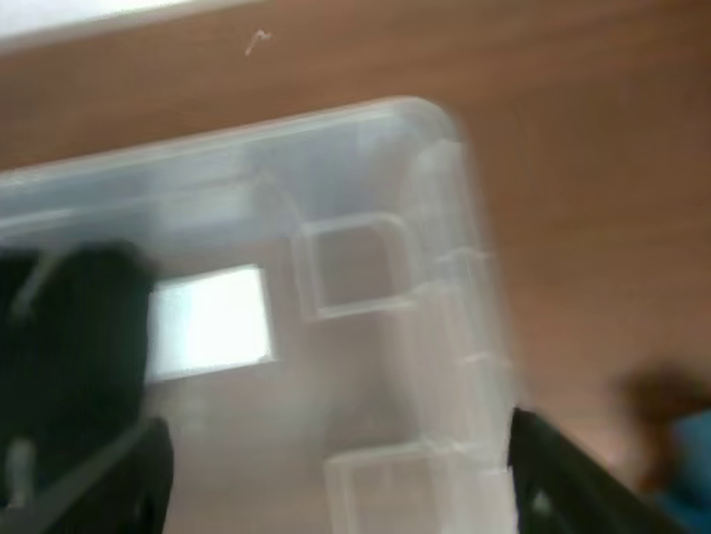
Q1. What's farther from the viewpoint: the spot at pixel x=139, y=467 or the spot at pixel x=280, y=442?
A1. spot at pixel x=280, y=442

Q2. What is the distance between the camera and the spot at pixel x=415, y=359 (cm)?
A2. 36.1

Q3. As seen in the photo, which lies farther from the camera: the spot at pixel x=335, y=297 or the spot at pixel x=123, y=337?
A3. spot at pixel x=335, y=297

